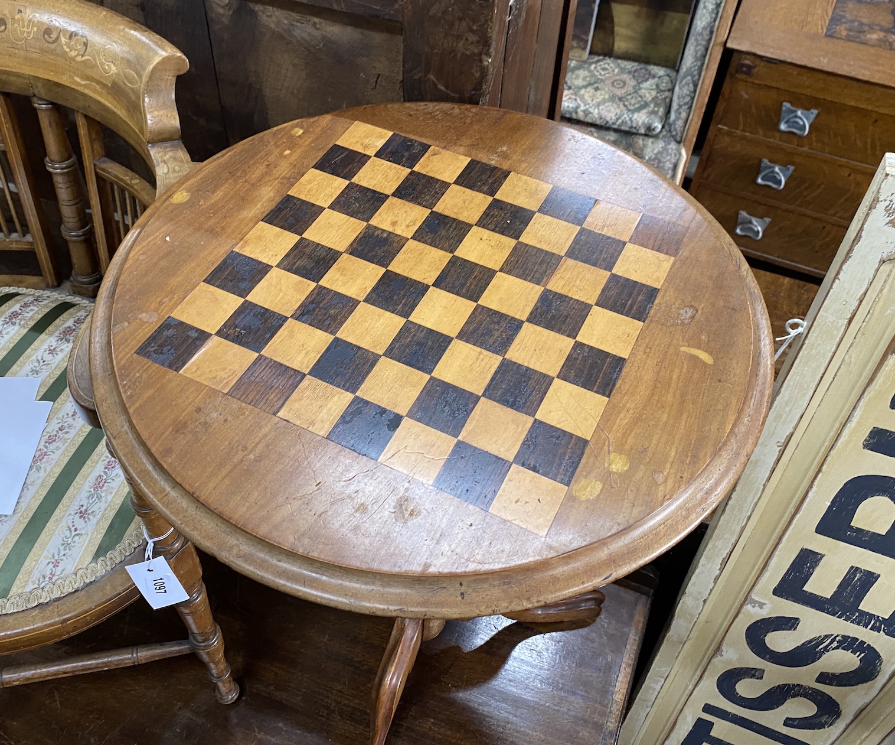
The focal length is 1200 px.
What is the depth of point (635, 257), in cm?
115.2
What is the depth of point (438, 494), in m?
0.96
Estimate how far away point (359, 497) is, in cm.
95.4
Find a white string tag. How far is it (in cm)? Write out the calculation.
Pixel: (157, 578)
Edges: (143, 528), (167, 605)
Size in the image = sqrt((167 - 143)**2 + (605 - 528)**2) = 81 px
Real size ~ 7.5 cm
Depth = focal length * real size / size in the image = 1200 * 7.5 / 81 = 111.1 cm
